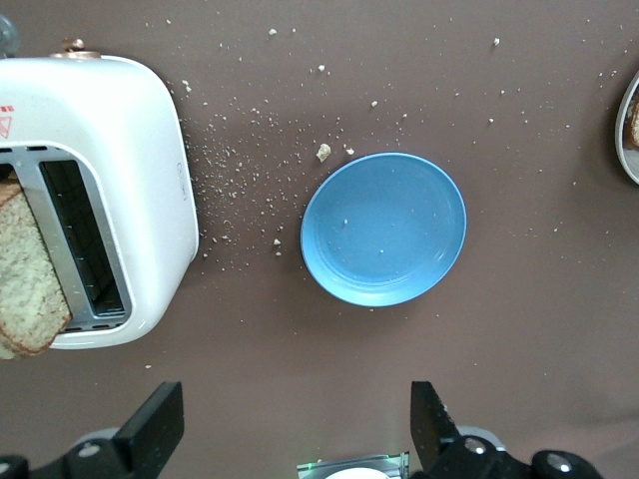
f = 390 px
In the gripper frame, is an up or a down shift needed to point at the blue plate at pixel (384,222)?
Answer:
Up.
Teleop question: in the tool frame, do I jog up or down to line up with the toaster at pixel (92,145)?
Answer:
Up.
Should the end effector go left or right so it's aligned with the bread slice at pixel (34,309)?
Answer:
Left.
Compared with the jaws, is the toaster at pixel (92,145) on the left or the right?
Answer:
Left.
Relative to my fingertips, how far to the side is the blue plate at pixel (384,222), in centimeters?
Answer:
Right 8.5 cm.
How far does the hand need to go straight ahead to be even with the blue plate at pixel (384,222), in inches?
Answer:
12.2 in.
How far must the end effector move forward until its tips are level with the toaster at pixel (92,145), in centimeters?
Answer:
9.9 cm.
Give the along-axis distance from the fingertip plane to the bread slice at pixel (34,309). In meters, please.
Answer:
0.104 m.
